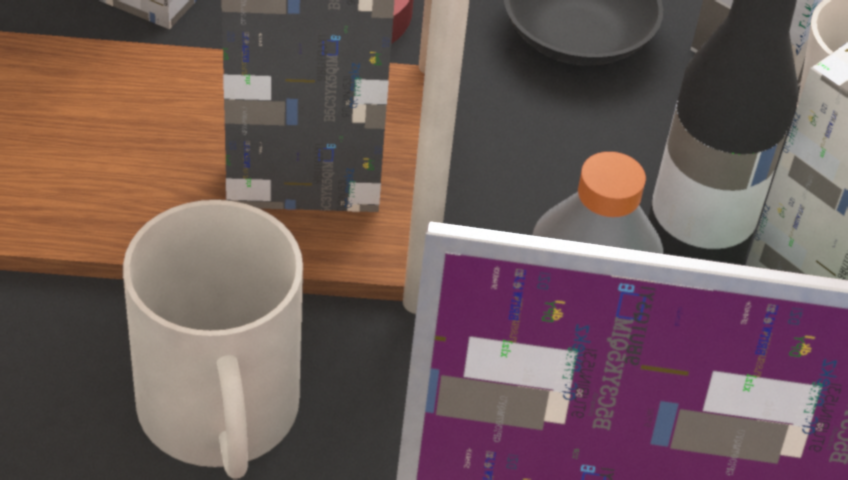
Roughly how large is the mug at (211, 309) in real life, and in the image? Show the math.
Physical size ≈ 13.7 cm
Endpoints: (207, 465), (214, 200)
Size in the image = √((214 - 207)² + (465 - 200)²) = 265 px
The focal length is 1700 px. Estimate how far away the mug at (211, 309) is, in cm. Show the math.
Distance = focal length · physical size / size in the image = 1700 · 13.7 / 265 = 87.9 cm
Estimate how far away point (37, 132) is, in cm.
100.3
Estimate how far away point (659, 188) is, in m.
0.945
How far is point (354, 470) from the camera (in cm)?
87.8
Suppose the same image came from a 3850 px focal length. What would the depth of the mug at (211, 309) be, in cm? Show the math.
Distance = focal length · physical size / size in the image = 3850 · 13.7 / 265 = 199.0 cm
